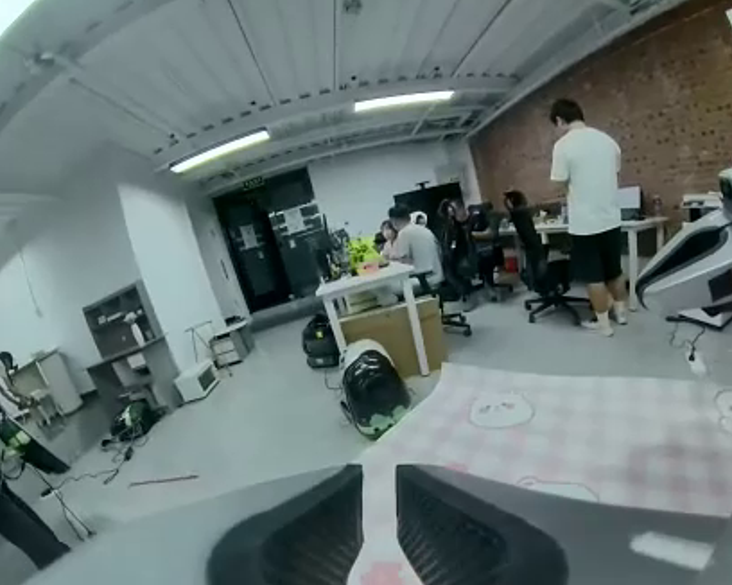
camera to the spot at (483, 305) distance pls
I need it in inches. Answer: around 114 in
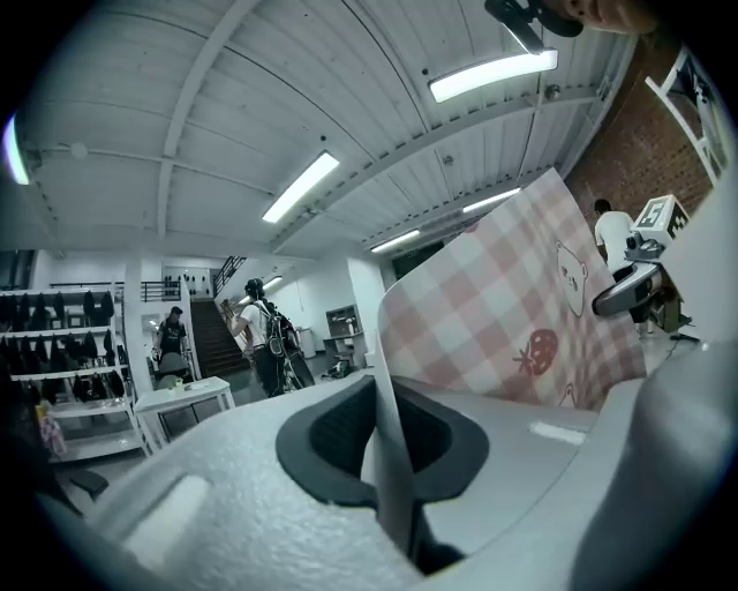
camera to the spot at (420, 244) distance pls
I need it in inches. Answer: around 172 in
